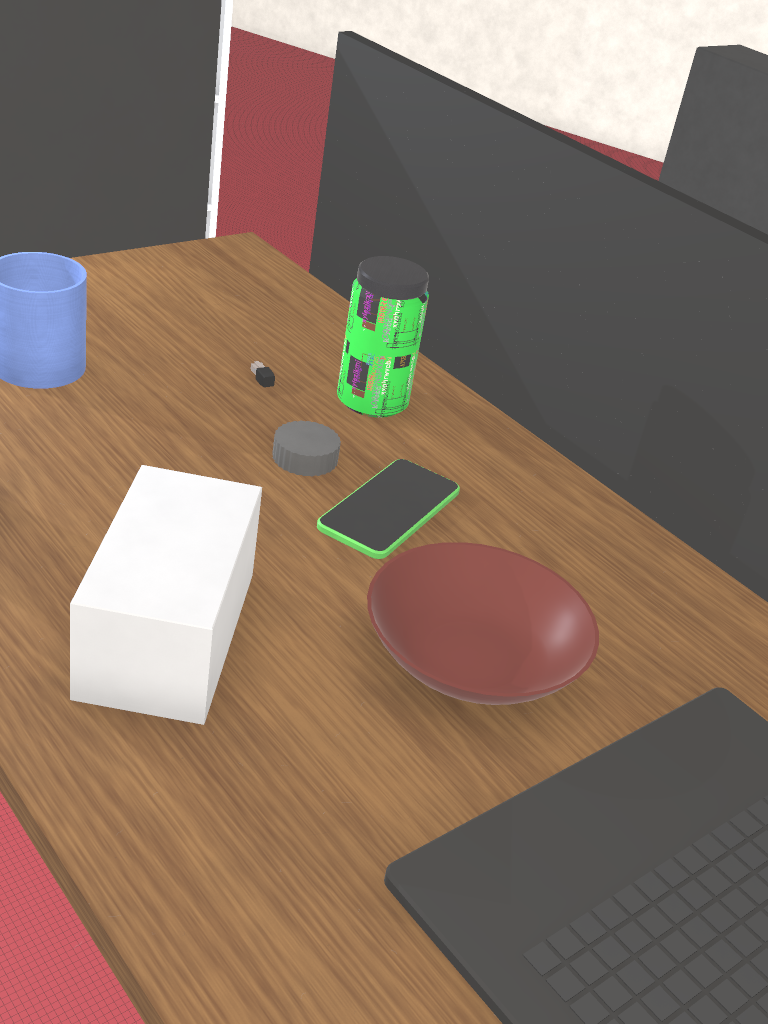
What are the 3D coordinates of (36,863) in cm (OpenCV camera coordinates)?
(-43.2, 43.7, 149.0)

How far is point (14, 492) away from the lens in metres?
0.985

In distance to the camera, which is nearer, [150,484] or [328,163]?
[150,484]

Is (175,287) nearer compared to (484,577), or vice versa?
(484,577)

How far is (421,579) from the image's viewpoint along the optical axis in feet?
3.058

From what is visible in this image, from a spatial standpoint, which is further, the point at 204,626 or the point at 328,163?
the point at 328,163

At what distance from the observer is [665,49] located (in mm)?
4106

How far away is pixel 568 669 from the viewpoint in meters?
0.870

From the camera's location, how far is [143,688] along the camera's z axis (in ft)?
2.597

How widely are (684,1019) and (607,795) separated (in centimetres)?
16.1

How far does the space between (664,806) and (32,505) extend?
543 mm

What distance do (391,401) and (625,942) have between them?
1.965 feet

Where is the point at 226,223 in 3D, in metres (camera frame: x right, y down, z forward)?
(-0.424, -0.777, 3.231)

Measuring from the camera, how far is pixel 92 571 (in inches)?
30.90

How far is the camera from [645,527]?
1.085 m

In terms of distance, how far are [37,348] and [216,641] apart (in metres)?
0.441

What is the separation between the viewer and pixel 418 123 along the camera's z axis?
53.75 inches
